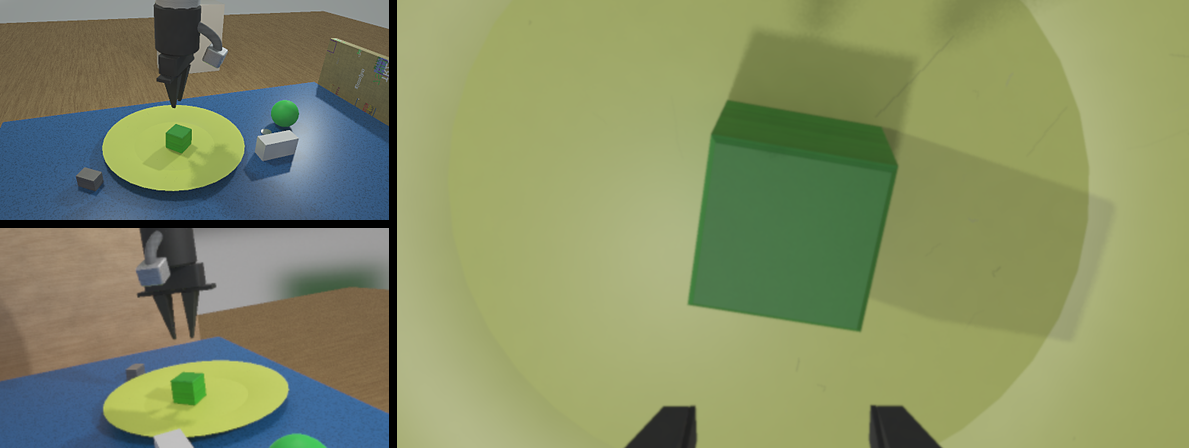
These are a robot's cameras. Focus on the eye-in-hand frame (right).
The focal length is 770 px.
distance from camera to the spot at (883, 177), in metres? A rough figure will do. It's 0.15m away.
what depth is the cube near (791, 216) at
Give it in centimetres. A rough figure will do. About 15cm from the camera.
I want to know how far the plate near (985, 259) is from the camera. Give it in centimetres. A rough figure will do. It's 19cm away.
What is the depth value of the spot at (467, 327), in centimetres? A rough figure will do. Looks like 20cm.
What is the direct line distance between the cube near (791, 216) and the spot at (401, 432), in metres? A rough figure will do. Approximately 0.13m.
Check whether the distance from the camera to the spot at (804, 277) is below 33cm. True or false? true
